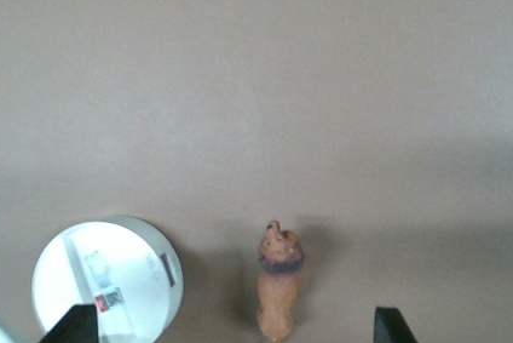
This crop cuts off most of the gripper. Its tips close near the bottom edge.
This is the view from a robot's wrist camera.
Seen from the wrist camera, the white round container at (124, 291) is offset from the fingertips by 10.4cm left.
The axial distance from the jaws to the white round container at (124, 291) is 20.7cm.
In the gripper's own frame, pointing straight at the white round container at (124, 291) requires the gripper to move down.
